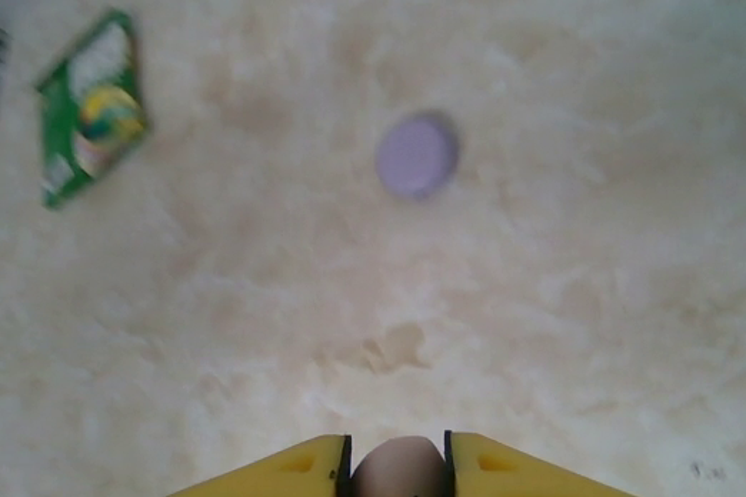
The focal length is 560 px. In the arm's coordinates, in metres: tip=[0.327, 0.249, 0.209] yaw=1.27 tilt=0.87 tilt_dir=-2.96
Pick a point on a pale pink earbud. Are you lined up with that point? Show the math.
Pale pink earbud: at (398, 482)
Going straight down, the gripper lands at: (398, 463)
Offset right in the picture ≈ 0.004 m
Offset up in the picture ≈ -0.002 m
Picture right, in the arm's axes = (cos(yaw), sin(yaw)) = (cos(1.27), sin(1.27)) = (0.296, 0.955)
Picture up, in the arm's axes = (-sin(yaw), cos(yaw)) = (-0.955, 0.296)
Move = offset right × picture right + offset up × picture up = 0.004 × (0.296, 0.955) + (-0.002) × (-0.955, 0.296) = (0.003, 0.003) m
Goal = tip + move = (0.327, 0.249) + (0.003, 0.003) = (0.330, 0.252) m
Length of the move = √(0.003² + 0.003²) = 0.004 m
Lined up (within 0.02 m)? 0.004 < 0.02, so yes
